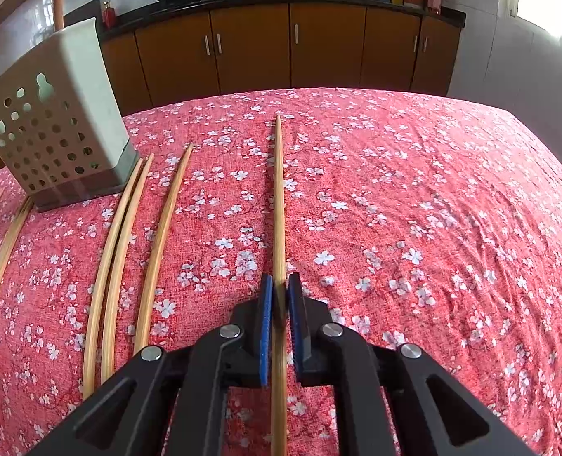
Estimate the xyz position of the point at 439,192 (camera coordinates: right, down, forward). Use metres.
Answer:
(0.126, -0.027, 0.173)

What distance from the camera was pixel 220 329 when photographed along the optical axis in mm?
79

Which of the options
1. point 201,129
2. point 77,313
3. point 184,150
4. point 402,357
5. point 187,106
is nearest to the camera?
point 402,357

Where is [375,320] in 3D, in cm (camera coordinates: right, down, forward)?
(4.7, 4.6, 11.6)

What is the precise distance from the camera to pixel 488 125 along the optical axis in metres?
0.266

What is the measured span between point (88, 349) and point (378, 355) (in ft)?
0.463

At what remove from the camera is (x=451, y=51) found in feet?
3.502

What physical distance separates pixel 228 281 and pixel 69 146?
16.0 centimetres

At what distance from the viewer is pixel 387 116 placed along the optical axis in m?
0.250

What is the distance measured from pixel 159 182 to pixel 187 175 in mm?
24

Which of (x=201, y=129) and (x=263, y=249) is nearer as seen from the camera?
(x=263, y=249)

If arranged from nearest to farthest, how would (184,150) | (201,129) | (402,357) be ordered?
(402,357)
(184,150)
(201,129)

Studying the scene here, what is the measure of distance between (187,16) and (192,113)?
3.388 ft

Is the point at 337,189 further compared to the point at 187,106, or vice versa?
the point at 187,106

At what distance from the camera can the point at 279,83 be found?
118.4cm

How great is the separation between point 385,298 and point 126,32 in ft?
4.512

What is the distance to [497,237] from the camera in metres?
0.142

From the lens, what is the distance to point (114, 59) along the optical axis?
832mm

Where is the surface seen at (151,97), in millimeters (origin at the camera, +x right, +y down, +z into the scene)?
(-668, -665, 1066)

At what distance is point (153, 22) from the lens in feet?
2.512

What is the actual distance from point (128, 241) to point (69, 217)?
0.281 feet

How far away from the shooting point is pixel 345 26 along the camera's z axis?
961 millimetres

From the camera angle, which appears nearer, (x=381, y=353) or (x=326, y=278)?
(x=381, y=353)
